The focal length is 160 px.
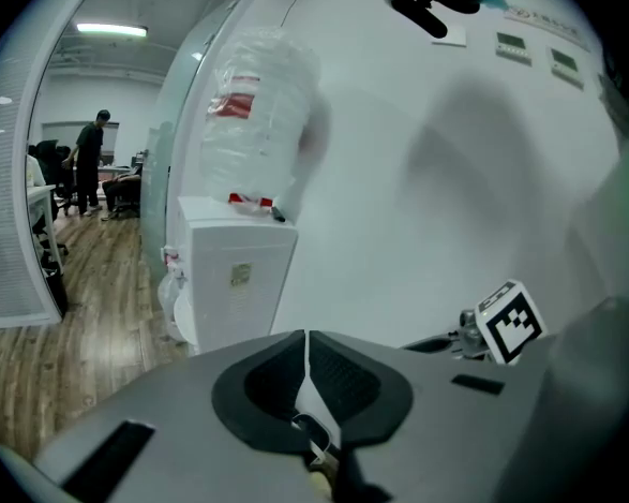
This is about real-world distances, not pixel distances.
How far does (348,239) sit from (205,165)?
1.225 ft

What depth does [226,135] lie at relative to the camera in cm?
26.3

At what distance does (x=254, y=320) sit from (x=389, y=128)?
2.114 ft

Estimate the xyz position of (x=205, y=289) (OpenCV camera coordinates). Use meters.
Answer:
(-0.244, 0.084, 0.313)

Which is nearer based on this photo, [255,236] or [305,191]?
[255,236]

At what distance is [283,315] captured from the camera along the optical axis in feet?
1.77

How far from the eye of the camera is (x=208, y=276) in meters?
0.31

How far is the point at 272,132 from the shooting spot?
0.31 m

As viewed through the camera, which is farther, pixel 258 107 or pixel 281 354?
pixel 258 107

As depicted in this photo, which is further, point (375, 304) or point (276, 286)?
point (276, 286)

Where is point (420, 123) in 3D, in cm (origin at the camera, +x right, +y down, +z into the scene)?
(21.7, -25.6, 24.5)

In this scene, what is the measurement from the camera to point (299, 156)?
44.1cm

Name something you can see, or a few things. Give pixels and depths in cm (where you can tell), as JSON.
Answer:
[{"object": "large upturned bottle", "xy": [257, 107], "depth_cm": 25.7}, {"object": "white water dispenser", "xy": [231, 283]}]

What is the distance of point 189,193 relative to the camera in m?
0.67

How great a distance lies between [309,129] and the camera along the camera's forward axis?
413 mm

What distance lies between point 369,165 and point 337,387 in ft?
1.25

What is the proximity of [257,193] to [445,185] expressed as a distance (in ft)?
1.26

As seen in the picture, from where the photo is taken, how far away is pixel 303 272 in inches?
18.29
